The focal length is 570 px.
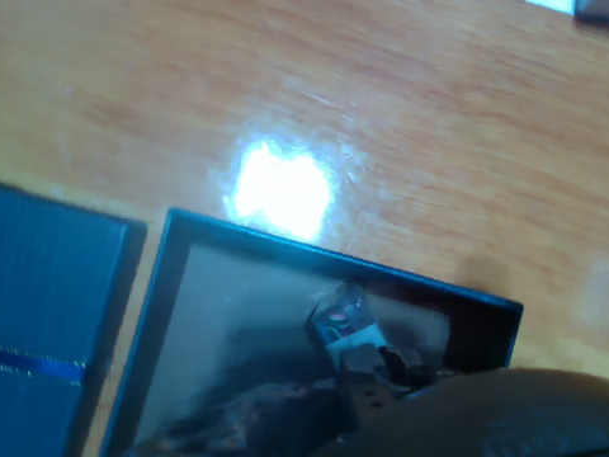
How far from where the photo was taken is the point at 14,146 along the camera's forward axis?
0.296m

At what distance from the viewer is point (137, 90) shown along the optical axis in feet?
0.987

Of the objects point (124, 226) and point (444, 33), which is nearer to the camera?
point (124, 226)

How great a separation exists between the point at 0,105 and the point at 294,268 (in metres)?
0.176

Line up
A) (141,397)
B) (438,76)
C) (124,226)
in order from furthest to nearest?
(438,76) → (141,397) → (124,226)

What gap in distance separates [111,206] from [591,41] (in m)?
0.269

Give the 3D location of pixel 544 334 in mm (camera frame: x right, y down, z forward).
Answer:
(124, 55, 304)

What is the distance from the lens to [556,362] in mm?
304

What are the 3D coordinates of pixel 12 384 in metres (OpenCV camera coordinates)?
(-0.133, 0.071, 0.257)

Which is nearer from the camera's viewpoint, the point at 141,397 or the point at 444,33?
the point at 141,397

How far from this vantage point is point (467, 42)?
0.311 meters

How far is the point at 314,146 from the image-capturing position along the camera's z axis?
304mm

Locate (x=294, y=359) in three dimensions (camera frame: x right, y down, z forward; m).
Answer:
(-0.005, 0.068, 0.295)

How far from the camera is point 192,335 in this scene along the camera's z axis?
0.961 ft

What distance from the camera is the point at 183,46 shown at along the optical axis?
0.303 metres

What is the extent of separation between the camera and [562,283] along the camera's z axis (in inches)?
12.06

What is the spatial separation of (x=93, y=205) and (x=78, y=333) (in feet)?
0.232

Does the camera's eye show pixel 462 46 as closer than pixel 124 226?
No

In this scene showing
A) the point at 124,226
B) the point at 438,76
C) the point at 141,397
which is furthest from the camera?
the point at 438,76

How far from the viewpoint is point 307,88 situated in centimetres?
30.5

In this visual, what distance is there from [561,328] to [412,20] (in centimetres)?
17.9

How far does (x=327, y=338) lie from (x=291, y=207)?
7.9cm

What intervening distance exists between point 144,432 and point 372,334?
0.437 ft
